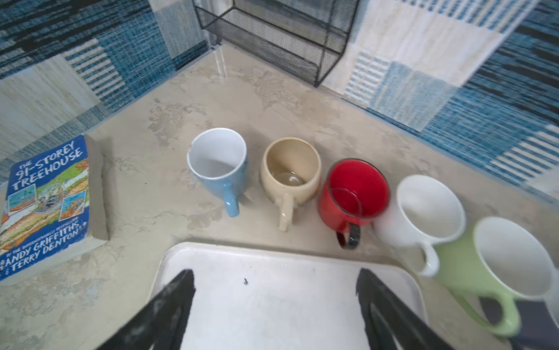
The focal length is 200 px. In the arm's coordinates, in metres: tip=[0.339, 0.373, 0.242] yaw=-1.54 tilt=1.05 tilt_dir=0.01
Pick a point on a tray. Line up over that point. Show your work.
Tray: pixel (272, 299)
Going straight down, the gripper lands at: (269, 302)
Offset right in the picture ≈ 0.004 m
Offset up in the picture ≈ 0.003 m
Picture right, in the arm's axes = (cos(yaw), sin(yaw)) = (cos(-1.54), sin(-1.54)) = (0.031, -1.000)
Picture up, in the arm's axes = (-sin(yaw), cos(yaw)) = (1.000, 0.031)
Move = offset right × picture right + offset up × picture up = 0.004 × (0.031, -1.000) + 0.003 × (1.000, 0.031) = (0.003, -0.004) m
Goal = tip + move = (0.339, 0.373) + (0.003, -0.004) = (0.342, 0.369) m
Length of the move = √(0.003² + (-0.004)²) = 0.005 m
Lined up already (within 0.02 m)? 0.005 < 0.02, so yes
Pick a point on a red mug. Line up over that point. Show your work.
Red mug: pixel (354, 198)
Going straight down, the gripper lands at: (269, 302)
Offset right in the picture ≈ 0.150 m
Offset up in the picture ≈ 0.145 m
Picture right, in the arm's axes = (cos(yaw), sin(yaw)) = (cos(-1.54), sin(-1.54)) = (0.031, -1.000)
Picture up, in the arm's axes = (-sin(yaw), cos(yaw)) = (1.000, 0.031)
Move = offset right × picture right + offset up × picture up = 0.150 × (0.031, -1.000) + 0.145 × (1.000, 0.031) = (0.150, -0.146) m
Goal = tip + move = (0.339, 0.373) + (0.150, -0.146) = (0.489, 0.227) m
Length of the move = √(0.150² + (-0.146)²) = 0.209 m
Lined up already (within 0.02 m)? 0.209 ≥ 0.02, so no
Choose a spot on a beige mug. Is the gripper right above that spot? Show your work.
Beige mug: pixel (290, 166)
Going straight down, the gripper lands at: (269, 302)
Offset right in the picture ≈ 0.036 m
Offset up in the picture ≈ 0.199 m
Picture right, in the arm's axes = (cos(yaw), sin(yaw)) = (cos(-1.54), sin(-1.54)) = (0.031, -1.000)
Picture up, in the arm's axes = (-sin(yaw), cos(yaw)) = (1.000, 0.031)
Move = offset right × picture right + offset up × picture up = 0.036 × (0.031, -1.000) + 0.199 × (1.000, 0.031) = (0.200, -0.030) m
Goal = tip + move = (0.339, 0.373) + (0.200, -0.030) = (0.539, 0.343) m
Length of the move = √(0.200² + (-0.030)²) = 0.202 m
Lined up (within 0.02 m)? 0.202 ≥ 0.02, so no
